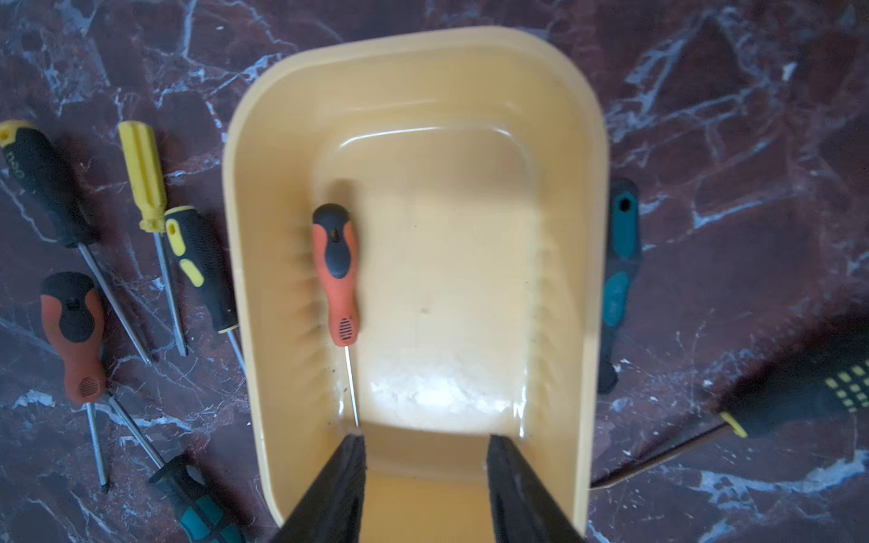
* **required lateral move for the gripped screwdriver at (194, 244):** Left.
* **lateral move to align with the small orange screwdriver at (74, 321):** Left by 264 mm.
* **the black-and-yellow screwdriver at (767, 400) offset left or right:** Right by 186 mm.
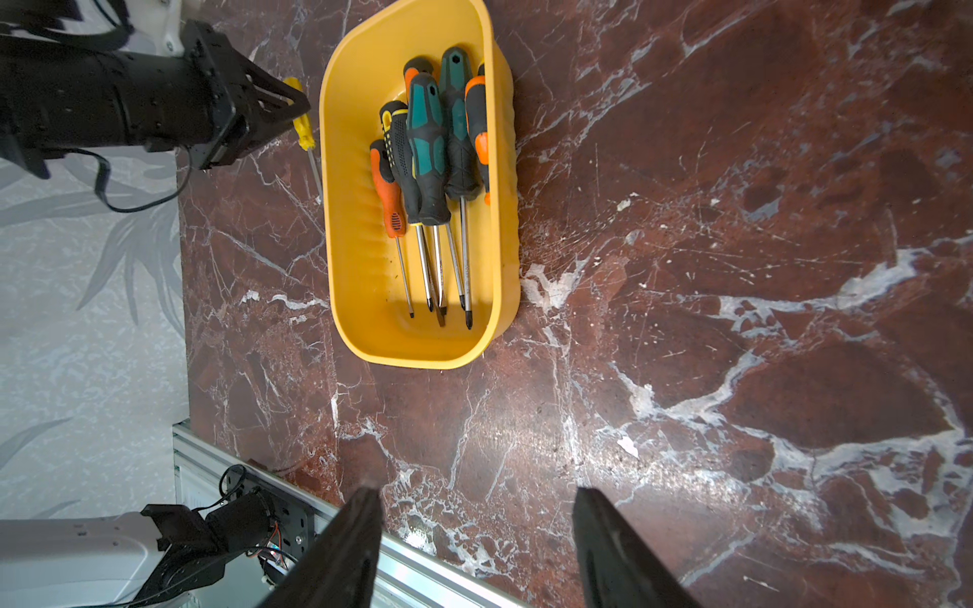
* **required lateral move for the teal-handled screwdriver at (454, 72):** Left.
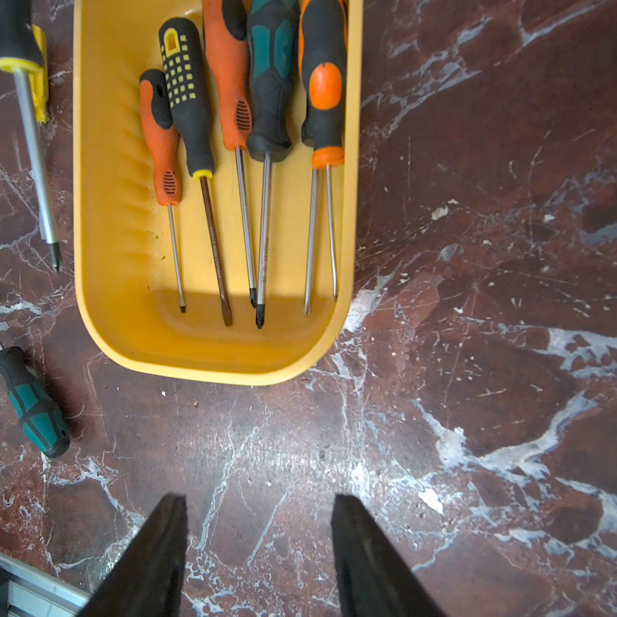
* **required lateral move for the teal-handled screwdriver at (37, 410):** Left.
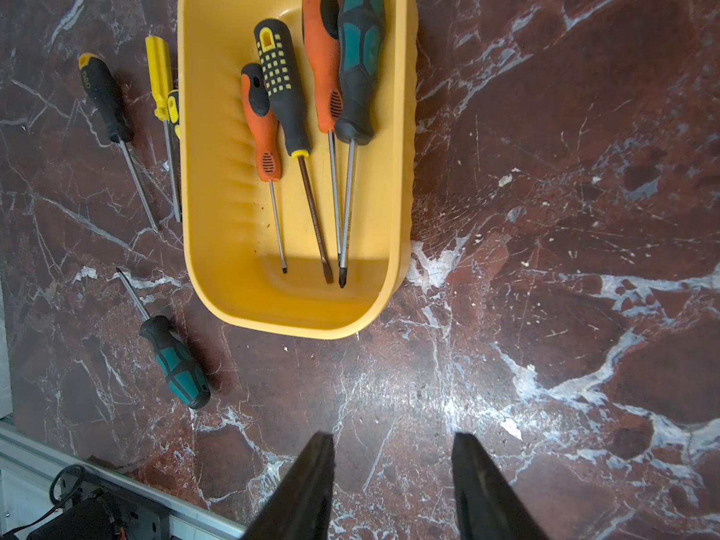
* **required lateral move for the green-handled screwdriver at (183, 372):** Left.
